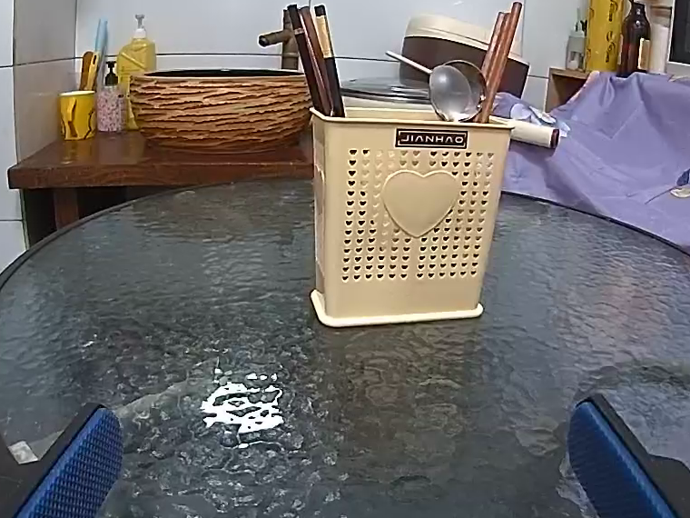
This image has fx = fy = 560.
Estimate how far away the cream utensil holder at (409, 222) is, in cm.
43.1
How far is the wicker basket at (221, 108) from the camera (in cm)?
101.5
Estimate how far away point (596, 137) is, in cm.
109.0
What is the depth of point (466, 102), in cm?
42.4
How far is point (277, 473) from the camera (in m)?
0.27
